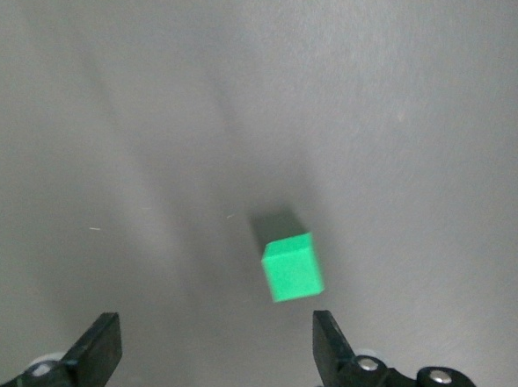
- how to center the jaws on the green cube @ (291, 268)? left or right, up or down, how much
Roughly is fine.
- right by 47 millimetres, up by 12 millimetres
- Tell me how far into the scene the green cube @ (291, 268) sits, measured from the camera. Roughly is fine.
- 241 millimetres
